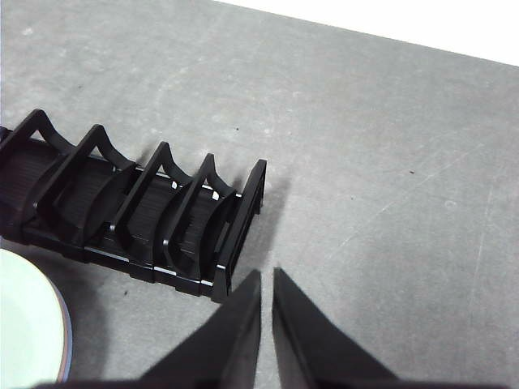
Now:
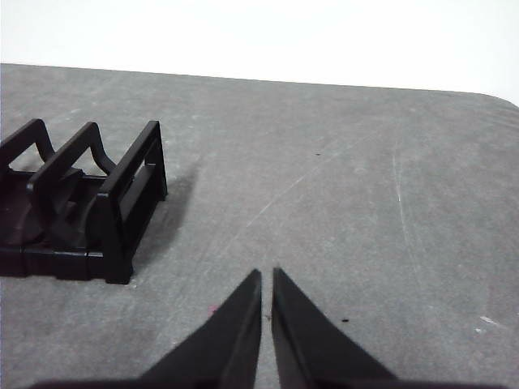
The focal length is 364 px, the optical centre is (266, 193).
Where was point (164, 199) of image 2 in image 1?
[259, 212]
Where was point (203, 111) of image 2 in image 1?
[305, 86]
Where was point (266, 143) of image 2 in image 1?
[361, 146]
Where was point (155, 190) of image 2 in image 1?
[253, 210]
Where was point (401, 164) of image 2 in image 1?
[496, 203]
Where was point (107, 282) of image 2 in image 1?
[212, 300]
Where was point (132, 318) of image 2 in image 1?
hidden
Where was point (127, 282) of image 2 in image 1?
hidden
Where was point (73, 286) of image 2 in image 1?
[188, 299]
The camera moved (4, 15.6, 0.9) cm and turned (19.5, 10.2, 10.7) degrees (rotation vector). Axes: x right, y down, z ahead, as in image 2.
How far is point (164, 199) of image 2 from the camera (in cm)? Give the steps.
Match in image 1: (259, 212)
Lens distortion: small
With the camera's turn undone = (259, 212) rotated by (-19.5, -10.2, -10.7) degrees = (206, 353)
Disparity in y = 353 - 199 = 154 px
Pixels from centre = 353 - 193 = 160 px
Depth = (focal length * move down - pixels from centre * move ahead) / disparity = (364 * 15.6 - 160 * 0.9) / 154 = (5678.4 - 144) / 154 = 5534.4 / 154 = 35.9 cm
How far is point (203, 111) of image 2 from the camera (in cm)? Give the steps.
Match in image 1: (305, 86)
Lens distortion: small
With the camera's turn undone = (305, 86) rotated by (-19.5, -10.2, -10.7) degrees = (231, 213)
Disparity in y = 213 - 111 = 102 px
Pixels from centre = 213 - 193 = 20 px
Depth = (focal length * move down - pixels from centre * move ahead) / disparity = (364 * 15.6 - 20 * 0.9) / 102 = (5678.4 - 18) / 102 = 5660.4 / 102 = 55.5 cm
